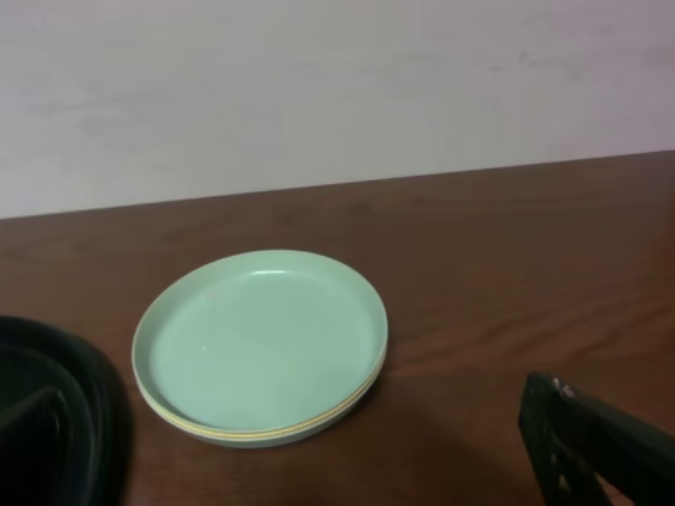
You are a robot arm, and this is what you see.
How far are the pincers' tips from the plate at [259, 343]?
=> 0.251m
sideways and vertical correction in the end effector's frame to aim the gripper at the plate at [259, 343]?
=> left 0.018m / down 0.134m
